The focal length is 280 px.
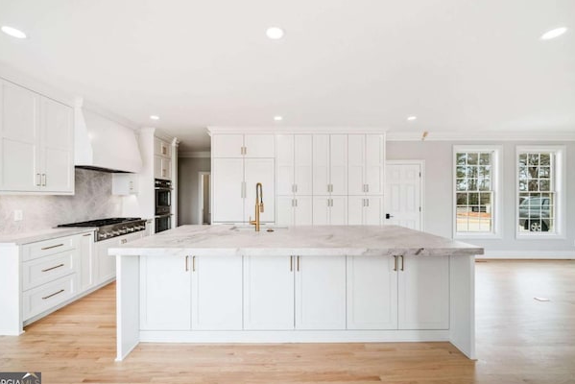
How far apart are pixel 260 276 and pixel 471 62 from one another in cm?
270

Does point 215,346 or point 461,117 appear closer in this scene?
point 215,346

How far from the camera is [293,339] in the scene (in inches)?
93.8

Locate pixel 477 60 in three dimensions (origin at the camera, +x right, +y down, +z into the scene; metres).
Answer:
(1.70, -1.18, 2.49)

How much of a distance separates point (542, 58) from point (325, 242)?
2.54 m

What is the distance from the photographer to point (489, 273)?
15.2 feet

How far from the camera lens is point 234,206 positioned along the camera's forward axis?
5112 millimetres

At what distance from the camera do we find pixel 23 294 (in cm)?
264

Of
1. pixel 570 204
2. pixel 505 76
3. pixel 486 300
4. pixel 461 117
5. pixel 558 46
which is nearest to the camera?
pixel 558 46

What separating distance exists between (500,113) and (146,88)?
4.93 m

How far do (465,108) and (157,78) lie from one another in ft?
13.2

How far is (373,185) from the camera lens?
16.9ft

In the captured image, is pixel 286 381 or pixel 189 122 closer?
pixel 286 381

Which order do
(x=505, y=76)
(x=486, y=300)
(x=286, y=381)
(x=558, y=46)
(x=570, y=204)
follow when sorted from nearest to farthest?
(x=286, y=381)
(x=558, y=46)
(x=505, y=76)
(x=486, y=300)
(x=570, y=204)

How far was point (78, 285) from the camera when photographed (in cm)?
336

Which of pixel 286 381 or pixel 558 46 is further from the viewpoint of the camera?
pixel 558 46

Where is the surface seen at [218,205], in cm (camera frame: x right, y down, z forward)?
(-126, 25, 508)

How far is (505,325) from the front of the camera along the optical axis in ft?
9.07

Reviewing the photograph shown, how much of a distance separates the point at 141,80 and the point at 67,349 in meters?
2.55

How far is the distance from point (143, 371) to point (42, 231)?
2357mm

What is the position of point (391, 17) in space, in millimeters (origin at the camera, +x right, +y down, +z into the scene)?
(695, -1171, 1862)

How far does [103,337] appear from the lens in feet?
8.29

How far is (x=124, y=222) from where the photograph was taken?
433 centimetres
